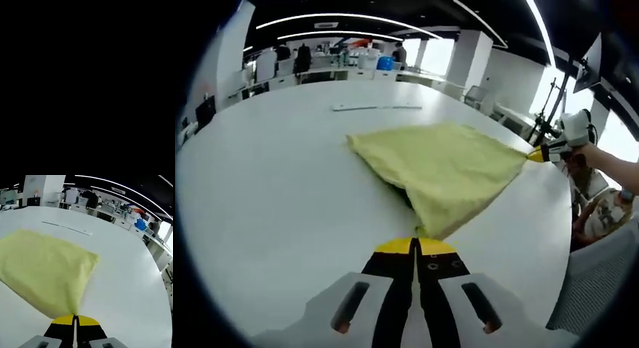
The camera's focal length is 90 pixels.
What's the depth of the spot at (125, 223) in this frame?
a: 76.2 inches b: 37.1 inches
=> a
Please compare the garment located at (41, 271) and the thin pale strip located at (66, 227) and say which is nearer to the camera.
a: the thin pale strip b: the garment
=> b
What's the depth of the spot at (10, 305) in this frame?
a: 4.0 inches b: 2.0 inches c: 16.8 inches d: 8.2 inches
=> a
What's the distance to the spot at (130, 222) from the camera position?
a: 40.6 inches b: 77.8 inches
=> b
